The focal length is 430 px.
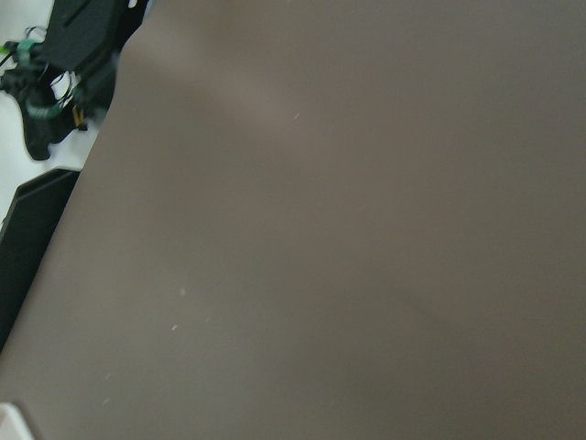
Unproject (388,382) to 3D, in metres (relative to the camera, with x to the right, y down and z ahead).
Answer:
(0.072, 0.120, 0.320)

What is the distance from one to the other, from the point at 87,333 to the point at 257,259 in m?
0.312

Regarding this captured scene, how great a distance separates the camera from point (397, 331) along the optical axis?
0.315 meters

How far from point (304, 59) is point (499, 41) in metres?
0.152

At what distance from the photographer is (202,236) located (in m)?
0.434

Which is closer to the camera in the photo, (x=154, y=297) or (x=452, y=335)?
(x=452, y=335)

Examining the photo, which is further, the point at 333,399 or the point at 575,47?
the point at 333,399

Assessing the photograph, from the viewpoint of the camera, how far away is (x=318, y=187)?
0.353 metres

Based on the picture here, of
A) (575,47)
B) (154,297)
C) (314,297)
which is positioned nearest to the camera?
(575,47)

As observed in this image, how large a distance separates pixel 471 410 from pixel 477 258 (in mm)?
103

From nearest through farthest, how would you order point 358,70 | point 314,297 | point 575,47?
point 575,47 → point 358,70 → point 314,297

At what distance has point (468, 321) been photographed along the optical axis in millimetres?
286

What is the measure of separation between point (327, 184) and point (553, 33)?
0.588ft

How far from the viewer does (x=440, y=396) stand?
0.298 metres

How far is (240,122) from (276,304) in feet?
0.567

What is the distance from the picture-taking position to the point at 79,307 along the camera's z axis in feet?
1.876

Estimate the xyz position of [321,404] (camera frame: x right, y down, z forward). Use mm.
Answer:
(24, 152, 355)

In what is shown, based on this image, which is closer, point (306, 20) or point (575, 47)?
point (575, 47)

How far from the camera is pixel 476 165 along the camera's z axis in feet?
0.924

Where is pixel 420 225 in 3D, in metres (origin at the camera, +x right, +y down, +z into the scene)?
(0.091, 0.002, 0.304)

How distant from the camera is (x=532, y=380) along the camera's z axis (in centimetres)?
26.5

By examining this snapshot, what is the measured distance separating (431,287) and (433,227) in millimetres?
42

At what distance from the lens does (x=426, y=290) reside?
0.992 feet
